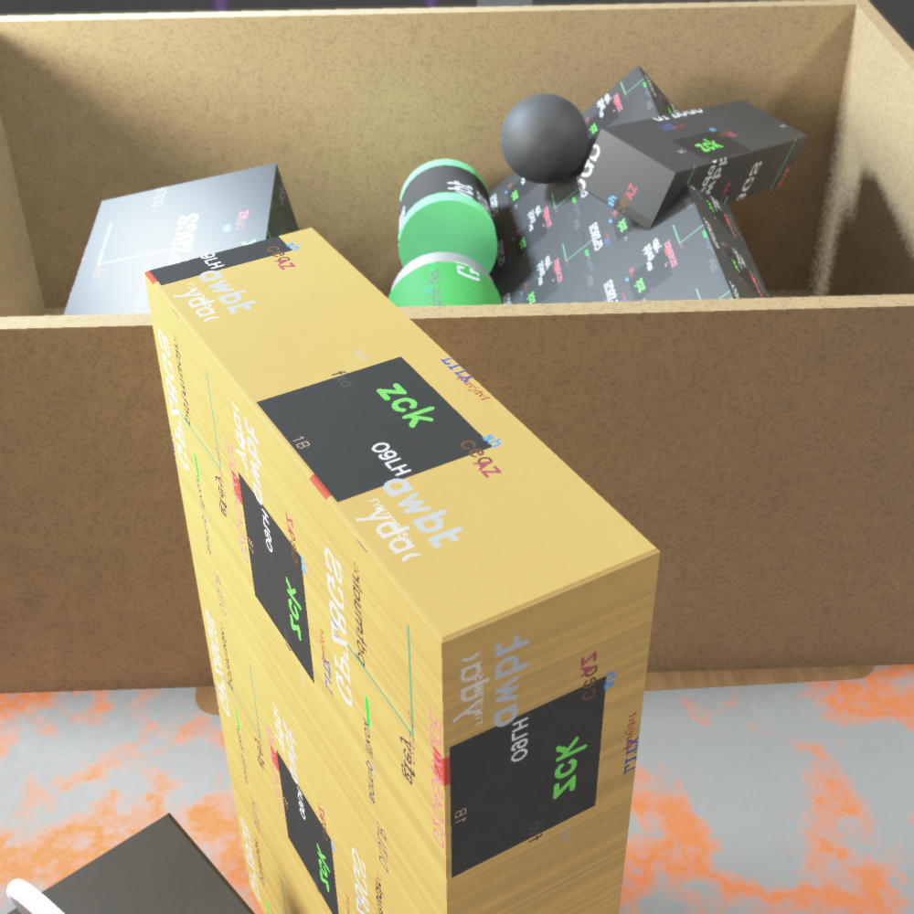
[request] how much further back is the spot at pixel (653, 1) compared to the bottle located at (446, 214)
A rough figure will do. Tell me briefly.
[reply] Roughly 3221 millimetres.
[request] Say which is nearer to the lens: the spot at pixel (551, 843) or the ball located at (544, 138). Tell me briefly.
[reply] Looks like the spot at pixel (551, 843).
[request] ok so the box located at (691, 155) and the spot at pixel (751, 210), which one is further away from the camera in this shot
Answer in a sentence.
[reply] The spot at pixel (751, 210) sits farther back.
[request] how far apart the box located at (691, 155) and the ball located at (544, 138)
A rough figure will do. Tell me briefly.
[reply] Straight line: 108 millimetres.
[request] Distance of the spot at pixel (658, 91) from the lens? A rough figure will do. Tell me briefly.
[reply] 861 millimetres or so.
[request] Looking at this photo, what's the depth of the spot at pixel (357, 50)? A rough figure will do. Tell me briefly.
[reply] 878 millimetres, roughly.
[request] Please compare the spot at pixel (787, 164) and the spot at pixel (260, 575) and say which is nearer to the camera. Answer in a sentence.
[reply] That's the spot at pixel (260, 575).
[request] So how far is the spot at pixel (260, 575) from the bottle located at (446, 214)? A rough figure will do. Tell me briefly.
[reply] Around 440 millimetres.
